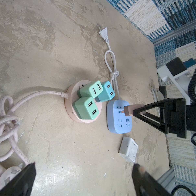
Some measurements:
The camera sees the surface at <27, 78> at a depth of 0.207 metres.
From where the picture was taken, the plug at <128, 110> is about 0.310 metres away.
Of the surface at <151, 11> and the surface at <109, 148>, the one farther from the camera is the surface at <151, 11>.
